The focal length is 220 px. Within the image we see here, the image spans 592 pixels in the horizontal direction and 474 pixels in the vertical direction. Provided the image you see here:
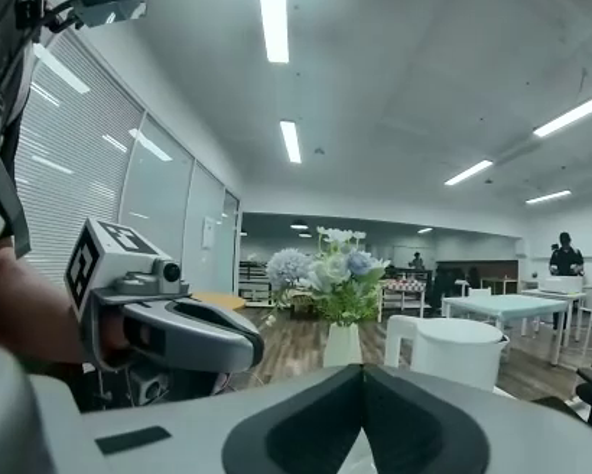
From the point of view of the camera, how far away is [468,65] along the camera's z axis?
1.868m

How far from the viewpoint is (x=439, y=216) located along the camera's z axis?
4584 mm

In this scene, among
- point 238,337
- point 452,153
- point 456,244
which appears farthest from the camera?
point 456,244

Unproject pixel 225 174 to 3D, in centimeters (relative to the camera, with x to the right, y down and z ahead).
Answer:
(-132.6, -115.9, 415.4)

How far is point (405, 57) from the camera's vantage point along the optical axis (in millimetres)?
2160

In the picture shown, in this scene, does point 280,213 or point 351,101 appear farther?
point 280,213

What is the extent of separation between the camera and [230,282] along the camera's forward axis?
4620mm

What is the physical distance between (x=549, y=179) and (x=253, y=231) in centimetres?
801.6

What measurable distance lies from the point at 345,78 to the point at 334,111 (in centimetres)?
82.5

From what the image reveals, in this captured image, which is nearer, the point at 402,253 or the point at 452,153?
the point at 452,153

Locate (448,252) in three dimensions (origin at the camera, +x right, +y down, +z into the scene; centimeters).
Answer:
(384.5, 34.4, 465.1)

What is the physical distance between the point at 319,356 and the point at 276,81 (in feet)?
12.615

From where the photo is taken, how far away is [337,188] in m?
5.094

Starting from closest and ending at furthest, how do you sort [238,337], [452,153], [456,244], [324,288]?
[238,337], [324,288], [452,153], [456,244]

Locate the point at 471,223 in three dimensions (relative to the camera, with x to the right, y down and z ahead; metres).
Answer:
(4.380, -0.444, 4.368)

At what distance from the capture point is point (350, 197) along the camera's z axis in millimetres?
5031

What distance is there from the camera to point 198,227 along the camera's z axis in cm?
327.2

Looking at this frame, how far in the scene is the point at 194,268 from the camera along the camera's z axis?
316.6 cm

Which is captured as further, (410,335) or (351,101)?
(351,101)

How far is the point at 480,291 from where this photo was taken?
199.0 cm

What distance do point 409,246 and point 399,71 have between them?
3.969 metres

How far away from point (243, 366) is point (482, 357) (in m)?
0.292

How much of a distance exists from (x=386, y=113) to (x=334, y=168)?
7.185 ft
